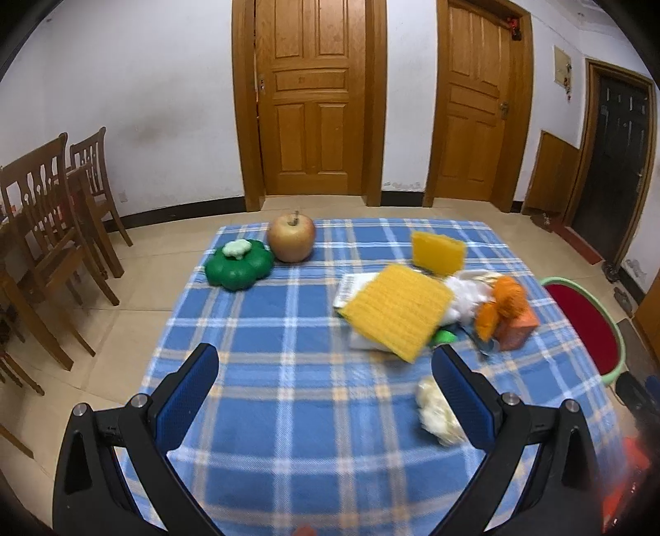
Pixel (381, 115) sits 4.6 feet from the camera.
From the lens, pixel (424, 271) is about 1.1 feet away.
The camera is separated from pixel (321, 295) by 1.0 feet.
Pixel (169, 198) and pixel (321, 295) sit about 6.2 feet from each other.
